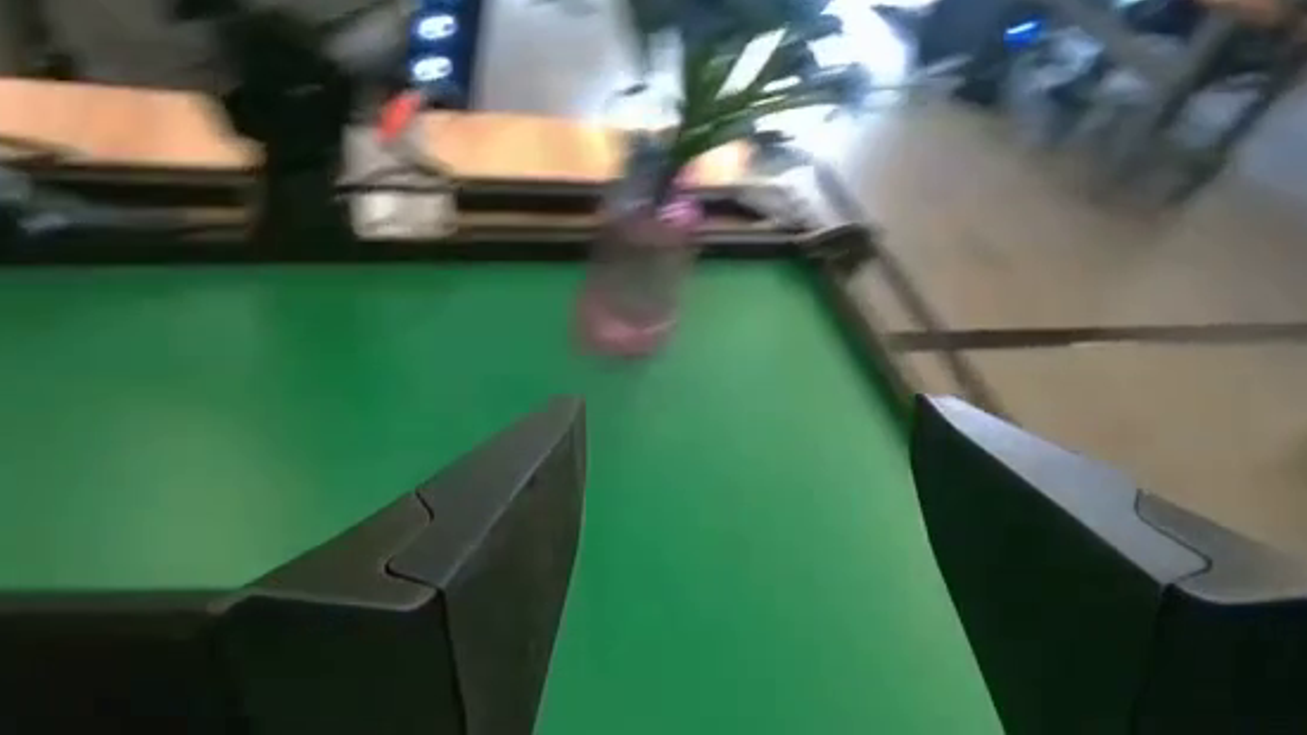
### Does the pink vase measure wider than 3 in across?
No.

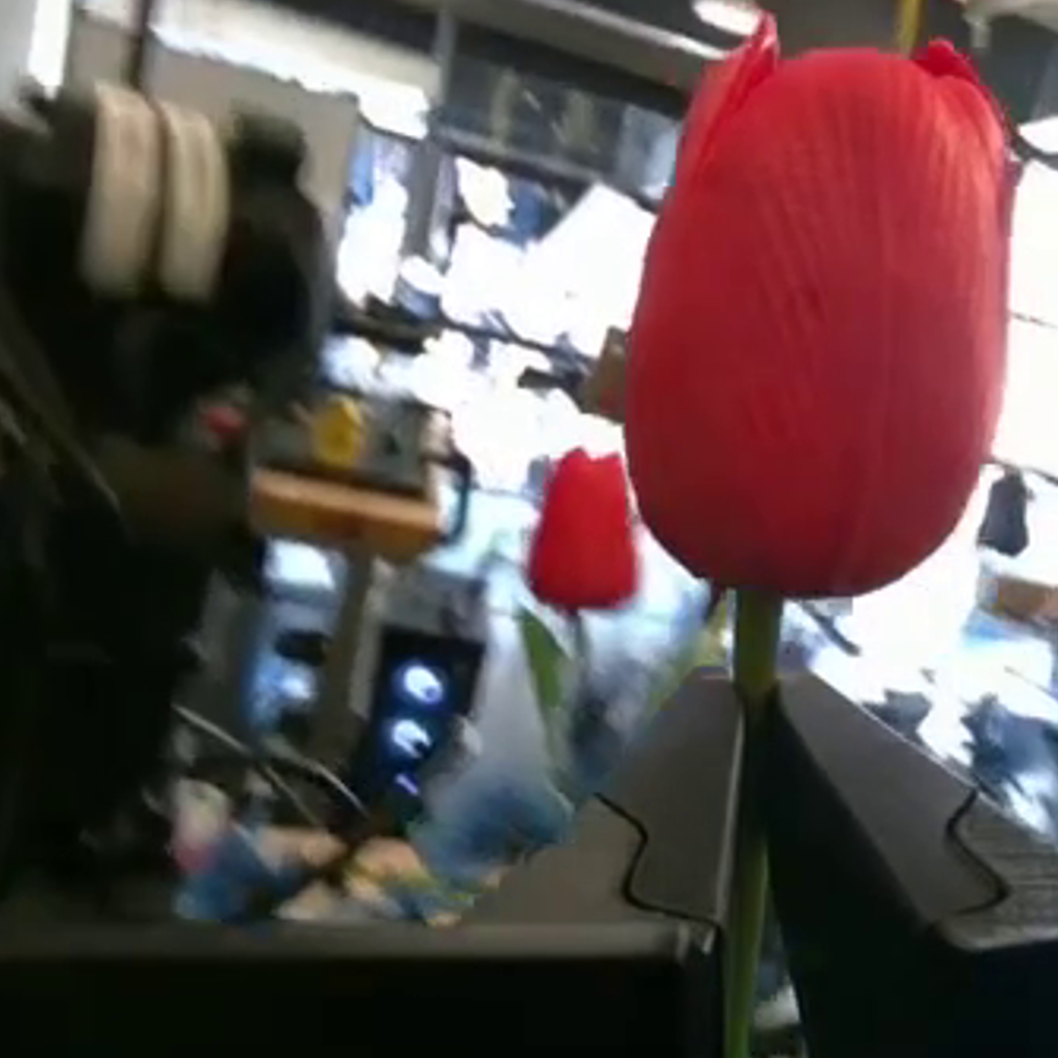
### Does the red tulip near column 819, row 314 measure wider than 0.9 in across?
Yes.

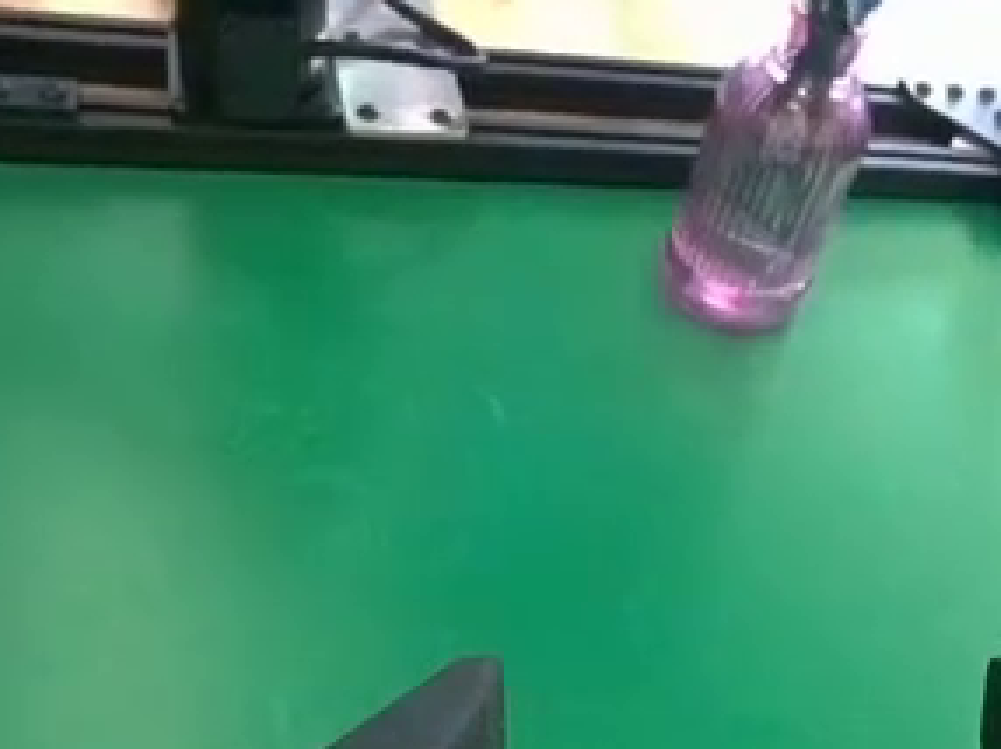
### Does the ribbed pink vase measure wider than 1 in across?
Yes.

